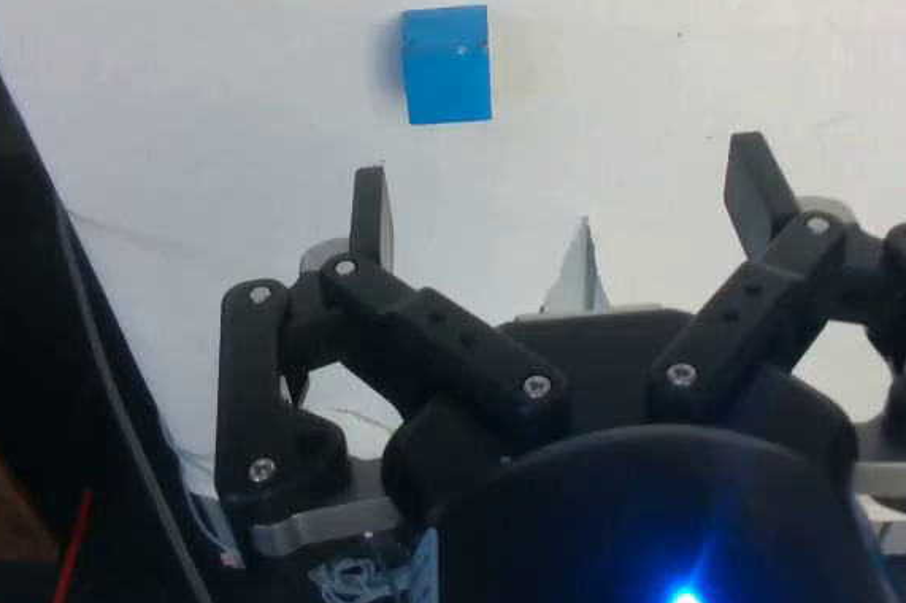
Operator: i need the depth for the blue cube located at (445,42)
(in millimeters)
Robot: 552mm
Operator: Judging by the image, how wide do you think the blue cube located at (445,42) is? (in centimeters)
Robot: 4.9cm
